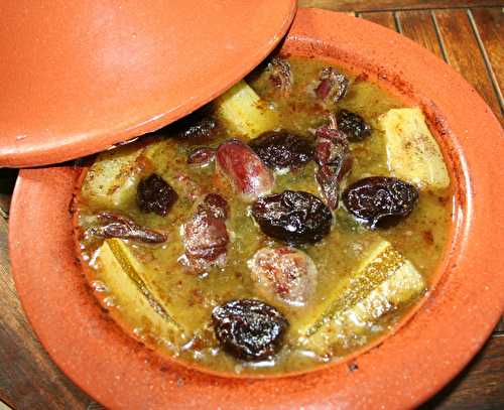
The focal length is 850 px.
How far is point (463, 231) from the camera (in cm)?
41.8
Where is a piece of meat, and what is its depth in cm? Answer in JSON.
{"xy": [124, 229], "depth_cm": 42.7}
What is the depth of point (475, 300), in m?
0.39
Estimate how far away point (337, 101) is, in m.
0.47
